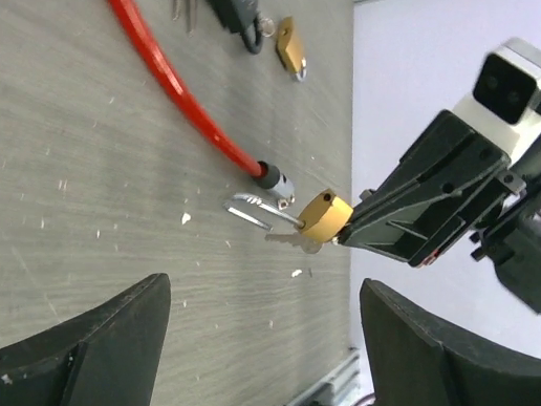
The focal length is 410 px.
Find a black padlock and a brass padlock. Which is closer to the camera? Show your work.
Black padlock: at (233, 3), depth: about 32.4 cm
Brass padlock: at (288, 43), depth: about 44.8 cm
Compare the depths: 32.4 < 44.8
Closer: black padlock
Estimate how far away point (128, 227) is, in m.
0.251
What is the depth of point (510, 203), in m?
0.372
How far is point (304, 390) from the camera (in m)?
0.540
